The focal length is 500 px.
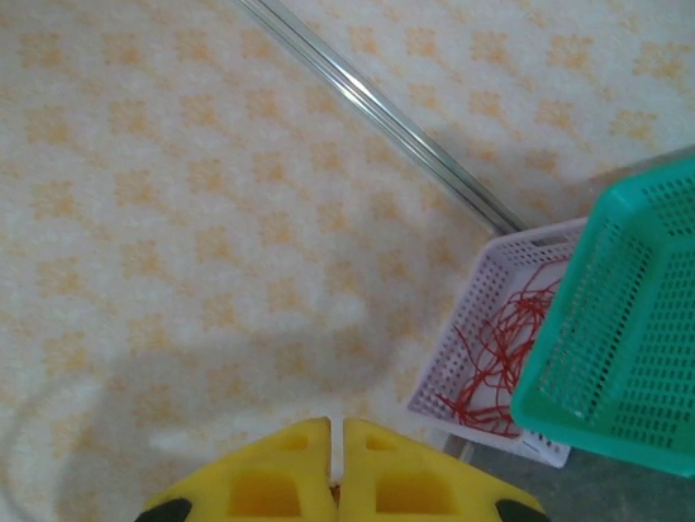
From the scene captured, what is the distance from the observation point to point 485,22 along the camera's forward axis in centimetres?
58.7

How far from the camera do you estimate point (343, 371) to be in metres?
0.735

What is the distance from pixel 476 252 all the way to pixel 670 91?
1.278 ft

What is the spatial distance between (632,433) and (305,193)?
51.2cm

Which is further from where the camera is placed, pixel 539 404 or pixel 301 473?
pixel 539 404

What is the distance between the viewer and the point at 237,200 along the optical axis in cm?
69.6

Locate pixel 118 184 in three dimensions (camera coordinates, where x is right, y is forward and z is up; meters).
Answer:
(-0.295, 0.631, 0.099)

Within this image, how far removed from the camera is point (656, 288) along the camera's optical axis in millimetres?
622

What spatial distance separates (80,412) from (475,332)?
1.940 ft

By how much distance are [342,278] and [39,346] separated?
0.403 m

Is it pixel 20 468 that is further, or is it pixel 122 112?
pixel 122 112

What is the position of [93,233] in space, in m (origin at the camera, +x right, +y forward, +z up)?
(-0.318, 0.612, 0.034)

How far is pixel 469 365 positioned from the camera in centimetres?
81.5

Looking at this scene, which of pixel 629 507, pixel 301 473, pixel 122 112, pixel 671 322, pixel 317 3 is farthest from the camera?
pixel 317 3

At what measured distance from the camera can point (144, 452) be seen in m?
0.607

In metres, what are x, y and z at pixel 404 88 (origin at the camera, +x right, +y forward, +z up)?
(0.086, 0.747, 0.261)

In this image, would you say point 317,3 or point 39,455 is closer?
point 39,455

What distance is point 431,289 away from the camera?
0.818 metres

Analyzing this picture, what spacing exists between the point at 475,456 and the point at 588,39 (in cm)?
54.9

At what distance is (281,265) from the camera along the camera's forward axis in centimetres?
71.2

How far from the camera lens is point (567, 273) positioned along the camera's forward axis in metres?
0.613

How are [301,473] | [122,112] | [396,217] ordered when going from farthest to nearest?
[396,217] → [122,112] → [301,473]

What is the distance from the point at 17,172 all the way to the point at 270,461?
65.4cm
